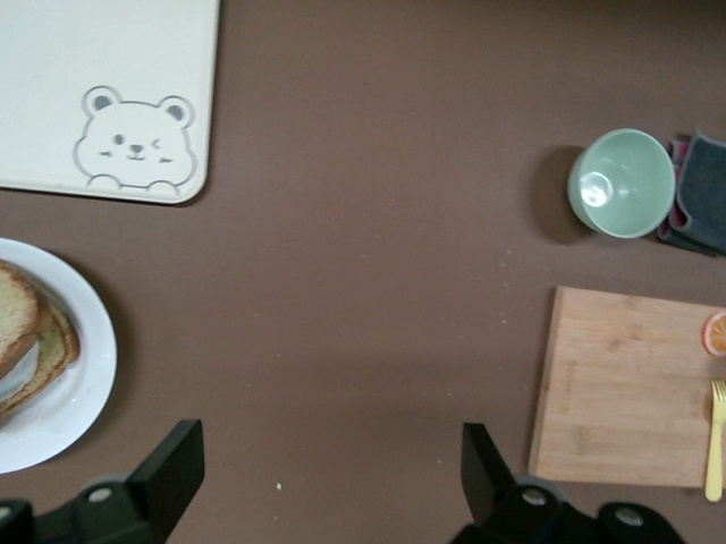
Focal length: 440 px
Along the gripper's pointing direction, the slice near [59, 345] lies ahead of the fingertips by 27 cm.
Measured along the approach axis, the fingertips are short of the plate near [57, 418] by 26 cm.
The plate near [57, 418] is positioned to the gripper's left.
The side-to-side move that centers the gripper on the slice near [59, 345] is 29 cm left.
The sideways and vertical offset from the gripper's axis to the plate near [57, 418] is 30 cm left and 12 cm down.
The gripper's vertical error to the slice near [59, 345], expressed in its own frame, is 4 cm down.
